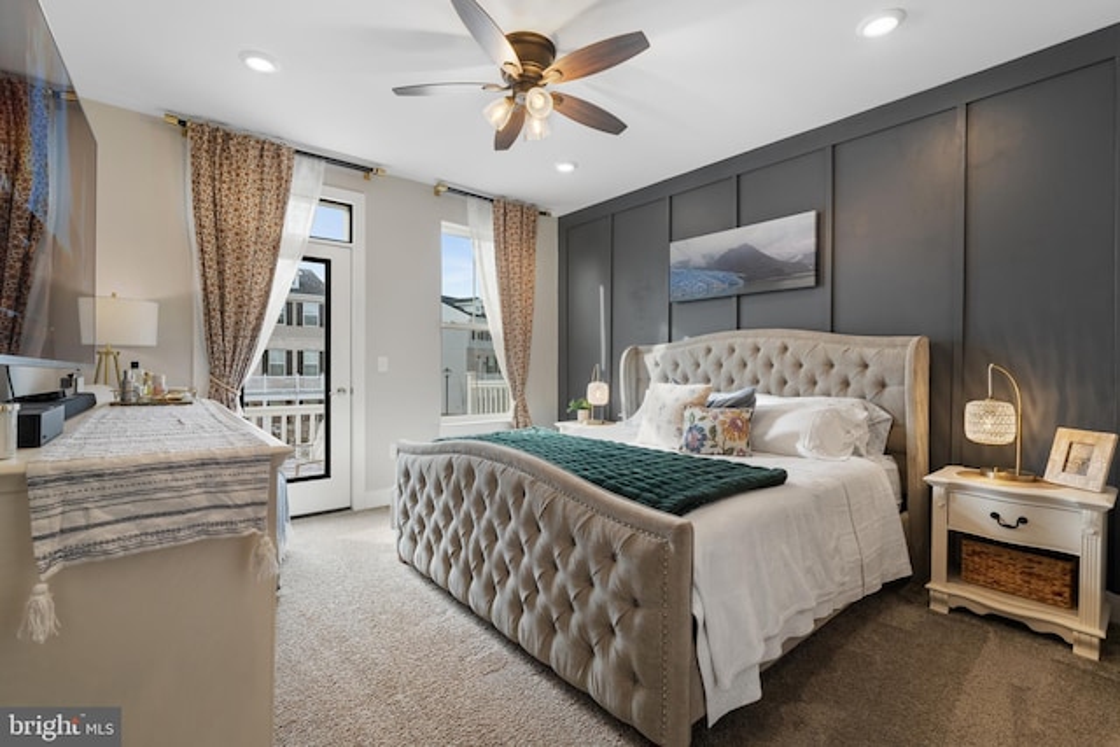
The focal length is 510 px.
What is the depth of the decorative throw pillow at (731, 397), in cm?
313.0
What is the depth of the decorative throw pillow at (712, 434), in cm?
285.9
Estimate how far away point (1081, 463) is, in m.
2.242
